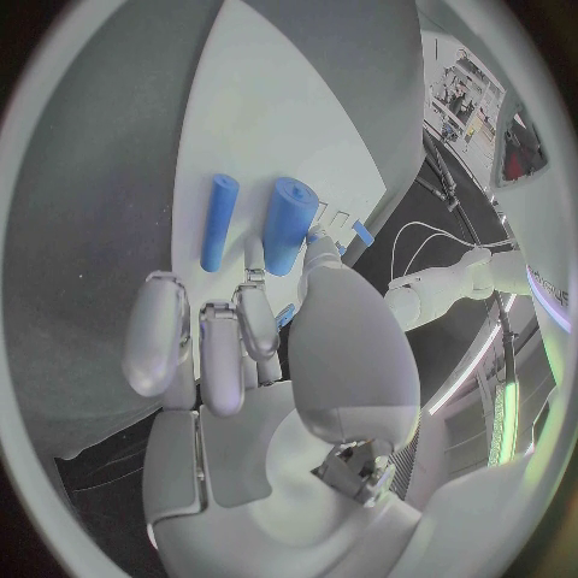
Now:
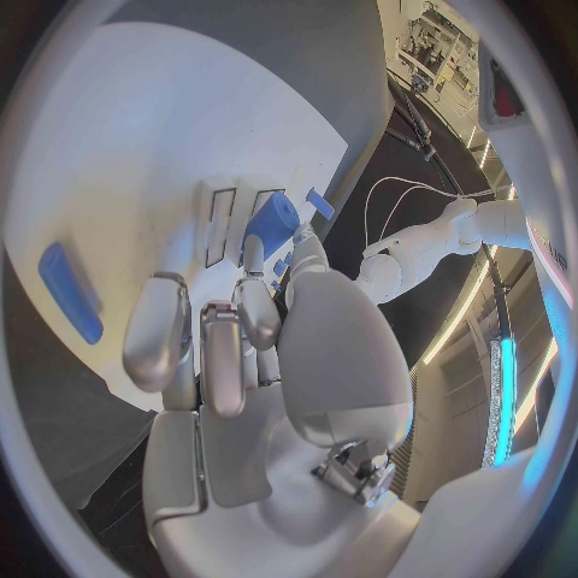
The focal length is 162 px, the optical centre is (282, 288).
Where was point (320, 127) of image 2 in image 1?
[373, 173]
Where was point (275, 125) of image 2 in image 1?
[351, 167]
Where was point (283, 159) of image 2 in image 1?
[348, 191]
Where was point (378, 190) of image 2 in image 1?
[405, 233]
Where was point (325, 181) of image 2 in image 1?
[366, 215]
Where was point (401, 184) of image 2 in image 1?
[426, 230]
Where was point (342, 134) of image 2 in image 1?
[384, 180]
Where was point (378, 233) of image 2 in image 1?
[403, 270]
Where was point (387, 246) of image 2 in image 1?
[409, 281]
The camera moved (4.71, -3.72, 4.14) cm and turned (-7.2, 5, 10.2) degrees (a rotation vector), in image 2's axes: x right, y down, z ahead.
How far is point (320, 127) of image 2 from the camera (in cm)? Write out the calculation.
Match in image 1: (373, 173)
Lens distortion: too large to triangulate
Depth ~ 14.4 cm
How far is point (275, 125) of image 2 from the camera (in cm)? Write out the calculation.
Match in image 1: (351, 167)
Lens distortion: too large to triangulate
Depth ~ 9.9 cm
